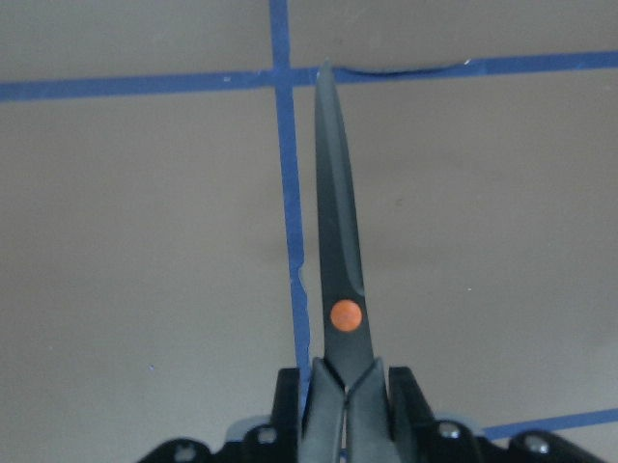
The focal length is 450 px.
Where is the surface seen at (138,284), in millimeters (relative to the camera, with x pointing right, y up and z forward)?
(-101, -30, 264)

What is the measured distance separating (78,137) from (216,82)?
0.270 feet

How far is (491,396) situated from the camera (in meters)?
0.296

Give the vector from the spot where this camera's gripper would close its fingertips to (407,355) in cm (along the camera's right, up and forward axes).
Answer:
(4.9, -2.1, 12.6)

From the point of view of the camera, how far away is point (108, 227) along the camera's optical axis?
257mm

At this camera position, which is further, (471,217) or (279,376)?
(471,217)

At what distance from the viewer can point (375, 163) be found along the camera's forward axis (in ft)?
0.872

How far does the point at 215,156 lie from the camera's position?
25.7 centimetres

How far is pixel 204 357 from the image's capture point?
0.899 feet

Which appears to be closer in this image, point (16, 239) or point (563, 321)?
point (16, 239)

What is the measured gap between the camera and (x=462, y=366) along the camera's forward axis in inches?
11.46

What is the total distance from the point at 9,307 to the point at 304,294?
0.172 m

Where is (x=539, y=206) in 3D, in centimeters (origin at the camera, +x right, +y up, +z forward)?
(14.3, 1.6, 28.0)

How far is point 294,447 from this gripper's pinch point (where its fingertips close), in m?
0.053

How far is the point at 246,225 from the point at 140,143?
0.075m

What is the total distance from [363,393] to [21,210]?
21.9cm

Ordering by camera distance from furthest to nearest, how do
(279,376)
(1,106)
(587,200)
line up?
(587,200) > (1,106) > (279,376)

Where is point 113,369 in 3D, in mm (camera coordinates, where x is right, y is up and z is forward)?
(-119, -83, 270)

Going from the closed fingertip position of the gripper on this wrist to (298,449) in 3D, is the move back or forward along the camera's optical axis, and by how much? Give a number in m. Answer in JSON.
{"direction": "back", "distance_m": 0.042}

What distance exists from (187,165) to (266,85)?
2.52 inches

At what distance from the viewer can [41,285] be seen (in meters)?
0.258

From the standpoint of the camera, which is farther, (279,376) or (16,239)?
(16,239)

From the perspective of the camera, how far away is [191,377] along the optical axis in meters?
0.275

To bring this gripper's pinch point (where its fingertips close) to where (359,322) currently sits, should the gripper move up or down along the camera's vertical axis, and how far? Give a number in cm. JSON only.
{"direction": "up", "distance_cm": 2.8}

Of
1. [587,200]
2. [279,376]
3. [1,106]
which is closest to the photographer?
[279,376]

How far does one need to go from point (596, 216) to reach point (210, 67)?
25.3cm

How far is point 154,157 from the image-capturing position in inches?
9.99
